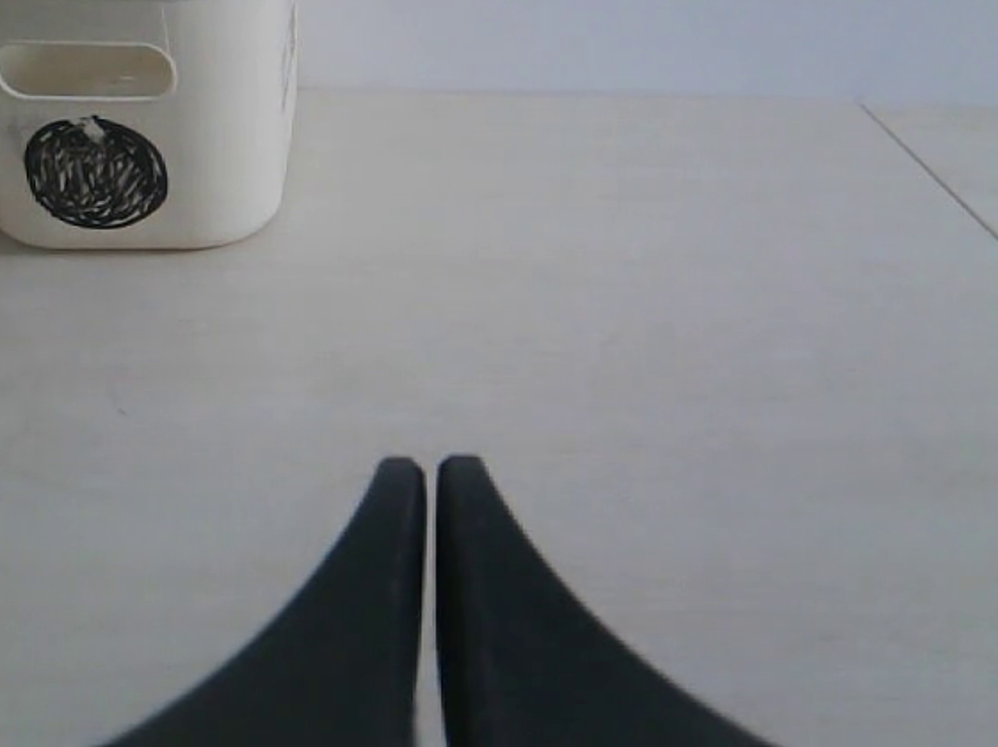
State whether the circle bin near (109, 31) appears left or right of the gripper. Left.
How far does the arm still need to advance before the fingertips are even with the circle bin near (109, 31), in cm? Approximately 30.7 centimetres.
